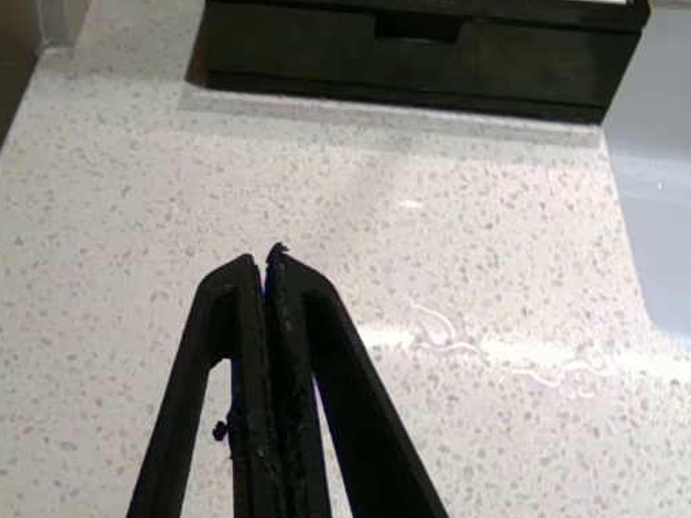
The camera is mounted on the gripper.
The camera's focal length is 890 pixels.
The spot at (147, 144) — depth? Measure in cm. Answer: 46.0 centimeters.
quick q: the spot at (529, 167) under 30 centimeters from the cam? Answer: No.
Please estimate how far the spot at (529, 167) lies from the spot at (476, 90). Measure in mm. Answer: 51 millimeters.
